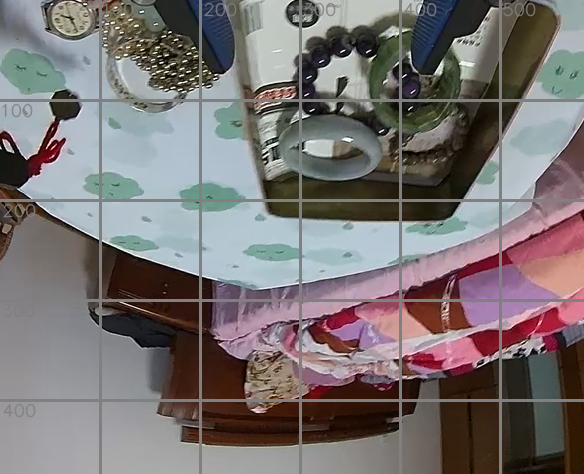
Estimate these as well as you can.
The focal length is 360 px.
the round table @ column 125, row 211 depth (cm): 37
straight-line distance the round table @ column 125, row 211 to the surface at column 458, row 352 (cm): 121
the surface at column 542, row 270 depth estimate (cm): 69
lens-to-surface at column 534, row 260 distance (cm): 69
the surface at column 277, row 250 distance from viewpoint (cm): 42
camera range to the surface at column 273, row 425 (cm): 192
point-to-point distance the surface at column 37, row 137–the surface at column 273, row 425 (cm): 206
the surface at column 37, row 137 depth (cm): 26
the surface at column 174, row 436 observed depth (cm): 167
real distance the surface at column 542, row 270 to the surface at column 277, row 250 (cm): 66
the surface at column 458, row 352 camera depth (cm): 117
